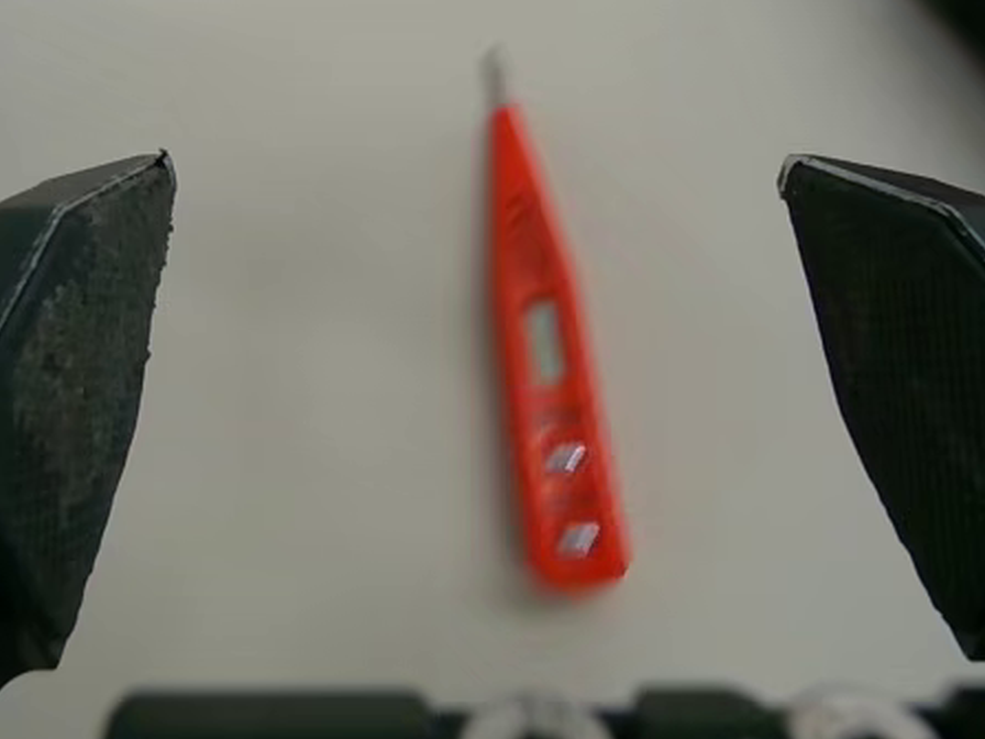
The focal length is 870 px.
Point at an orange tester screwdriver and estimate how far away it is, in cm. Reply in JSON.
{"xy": [574, 531], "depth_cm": 15.5}
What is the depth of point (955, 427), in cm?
6.8
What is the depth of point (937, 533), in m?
0.070
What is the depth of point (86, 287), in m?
0.073
